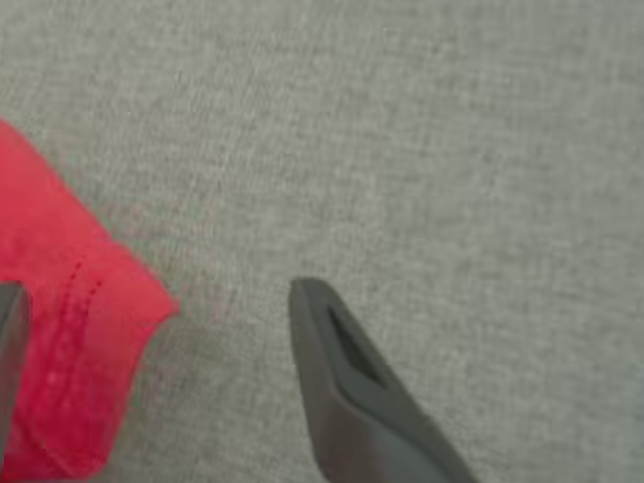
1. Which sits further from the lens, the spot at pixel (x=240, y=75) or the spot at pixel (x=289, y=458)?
The spot at pixel (x=240, y=75).
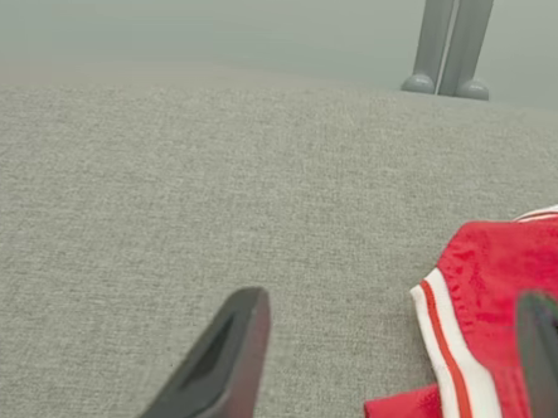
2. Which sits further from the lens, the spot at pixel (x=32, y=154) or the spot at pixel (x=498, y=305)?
The spot at pixel (x=32, y=154).
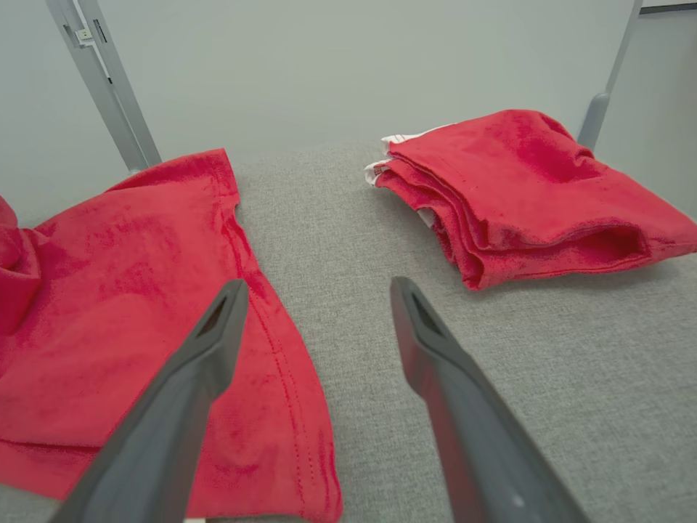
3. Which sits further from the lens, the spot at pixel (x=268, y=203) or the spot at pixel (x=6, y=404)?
The spot at pixel (x=268, y=203).
